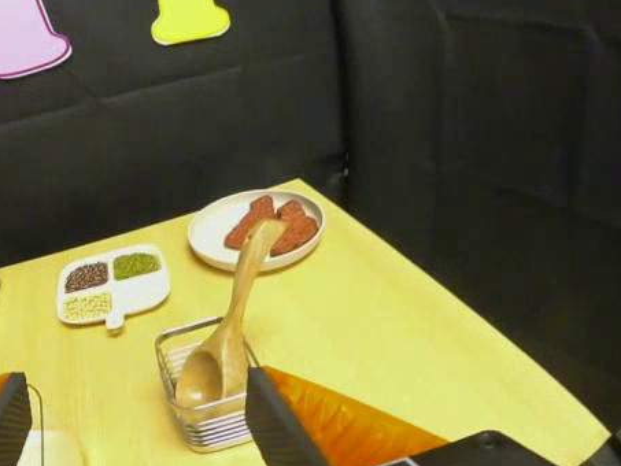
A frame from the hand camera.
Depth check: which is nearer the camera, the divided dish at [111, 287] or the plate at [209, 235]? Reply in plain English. The divided dish is closer.
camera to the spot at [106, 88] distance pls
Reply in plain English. Estimated at 27.2 inches.
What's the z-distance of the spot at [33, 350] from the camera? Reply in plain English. Somewhere near 18.1 inches.
